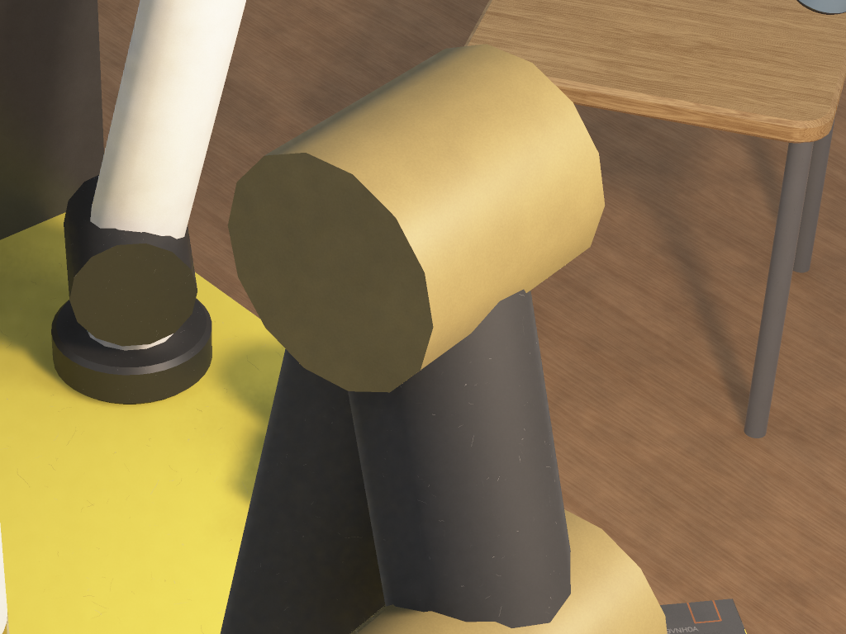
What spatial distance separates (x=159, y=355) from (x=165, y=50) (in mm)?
255

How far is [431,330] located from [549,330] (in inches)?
92.02

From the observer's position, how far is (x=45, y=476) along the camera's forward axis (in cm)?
172.4

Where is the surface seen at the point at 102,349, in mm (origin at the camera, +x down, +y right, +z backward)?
(25, -241, -1792)

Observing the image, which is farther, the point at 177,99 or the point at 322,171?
the point at 177,99

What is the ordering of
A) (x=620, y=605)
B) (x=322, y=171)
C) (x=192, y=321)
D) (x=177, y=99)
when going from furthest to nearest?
(x=192, y=321), (x=177, y=99), (x=620, y=605), (x=322, y=171)

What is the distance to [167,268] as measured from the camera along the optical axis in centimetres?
173.7

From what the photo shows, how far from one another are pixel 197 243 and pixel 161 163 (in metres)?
1.567

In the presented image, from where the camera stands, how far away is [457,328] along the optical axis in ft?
2.690

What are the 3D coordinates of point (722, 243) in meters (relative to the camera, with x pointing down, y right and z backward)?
(-0.103, 0.417, -3.318)

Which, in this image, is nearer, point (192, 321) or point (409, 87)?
point (409, 87)

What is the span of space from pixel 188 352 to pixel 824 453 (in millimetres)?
1344

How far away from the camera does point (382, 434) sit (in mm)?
851

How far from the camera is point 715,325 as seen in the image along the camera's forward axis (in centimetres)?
315.8

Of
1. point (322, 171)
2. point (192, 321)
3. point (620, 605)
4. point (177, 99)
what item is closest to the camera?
point (322, 171)

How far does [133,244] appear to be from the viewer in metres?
1.720

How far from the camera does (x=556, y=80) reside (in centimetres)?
275.4

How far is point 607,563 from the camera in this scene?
0.894 meters

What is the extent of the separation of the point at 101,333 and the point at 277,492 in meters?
0.854

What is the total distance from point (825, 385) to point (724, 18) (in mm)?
507

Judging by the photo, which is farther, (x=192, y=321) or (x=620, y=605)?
(x=192, y=321)

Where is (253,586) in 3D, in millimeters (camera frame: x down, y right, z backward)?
(110, -69, -969)

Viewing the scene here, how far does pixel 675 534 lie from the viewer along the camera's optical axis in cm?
281.5
